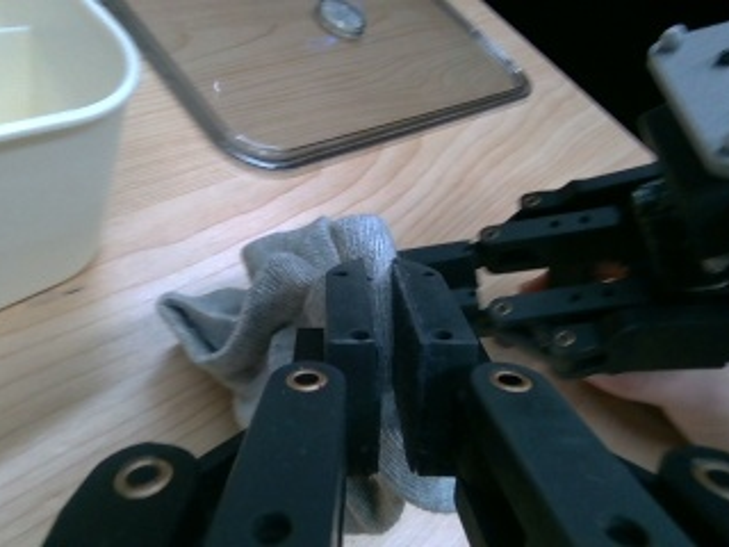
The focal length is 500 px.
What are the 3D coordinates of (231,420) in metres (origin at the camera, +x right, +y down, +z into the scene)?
(-0.044, 0.048, 0.159)

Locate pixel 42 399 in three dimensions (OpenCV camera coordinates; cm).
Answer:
(-9.4, 3.7, 13.7)

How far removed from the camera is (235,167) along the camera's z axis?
222 millimetres

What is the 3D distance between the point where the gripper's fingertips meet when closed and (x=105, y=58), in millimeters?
95

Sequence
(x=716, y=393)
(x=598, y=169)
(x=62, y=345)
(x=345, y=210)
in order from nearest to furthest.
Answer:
(x=62, y=345) < (x=716, y=393) < (x=345, y=210) < (x=598, y=169)

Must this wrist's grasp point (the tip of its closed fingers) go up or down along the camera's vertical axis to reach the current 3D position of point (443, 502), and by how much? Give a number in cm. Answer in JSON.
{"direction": "down", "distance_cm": 3.6}

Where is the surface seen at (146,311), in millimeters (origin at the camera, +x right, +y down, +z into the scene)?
(-75, 13, 166)

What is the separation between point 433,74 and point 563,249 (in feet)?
0.70

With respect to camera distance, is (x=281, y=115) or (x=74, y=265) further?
(x=281, y=115)

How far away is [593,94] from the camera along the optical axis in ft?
1.76

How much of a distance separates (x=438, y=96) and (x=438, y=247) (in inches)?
7.24

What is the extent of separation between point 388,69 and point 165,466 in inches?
12.67

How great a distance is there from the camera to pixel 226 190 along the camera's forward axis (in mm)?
212

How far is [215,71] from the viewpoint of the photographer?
0.25 m

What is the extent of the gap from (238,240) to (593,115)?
378mm

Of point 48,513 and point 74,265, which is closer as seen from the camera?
point 48,513

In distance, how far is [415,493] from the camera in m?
0.09

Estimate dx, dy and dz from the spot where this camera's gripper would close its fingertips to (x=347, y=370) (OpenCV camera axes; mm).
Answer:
(-4, 7, -38)

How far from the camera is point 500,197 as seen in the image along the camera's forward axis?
306 mm

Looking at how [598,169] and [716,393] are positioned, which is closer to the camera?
[716,393]

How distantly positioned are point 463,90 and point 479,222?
0.13 m

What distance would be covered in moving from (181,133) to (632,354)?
0.20 metres

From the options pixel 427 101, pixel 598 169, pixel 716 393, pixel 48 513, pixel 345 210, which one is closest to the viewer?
pixel 48 513

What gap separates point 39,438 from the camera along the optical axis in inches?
5.18

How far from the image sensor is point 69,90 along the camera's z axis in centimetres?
14.4

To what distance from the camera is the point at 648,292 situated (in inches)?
6.34

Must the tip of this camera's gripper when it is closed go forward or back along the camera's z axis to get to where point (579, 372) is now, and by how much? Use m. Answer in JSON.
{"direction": "forward", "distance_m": 0.049}
